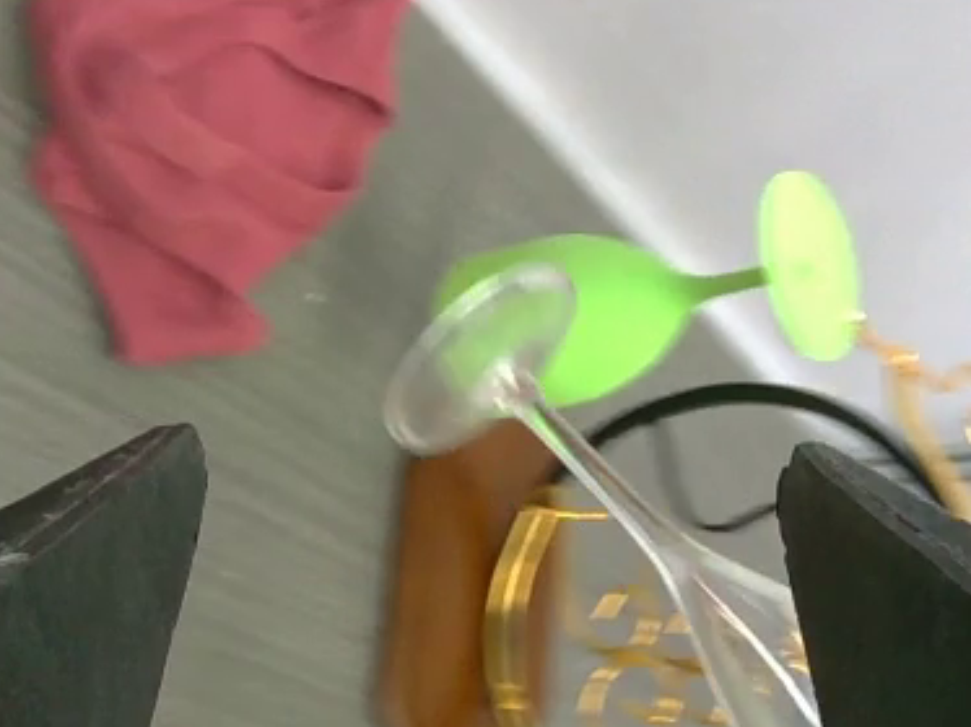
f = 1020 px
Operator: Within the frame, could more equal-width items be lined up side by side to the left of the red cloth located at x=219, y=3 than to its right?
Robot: No
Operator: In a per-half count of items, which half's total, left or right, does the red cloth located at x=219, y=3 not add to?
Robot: Right
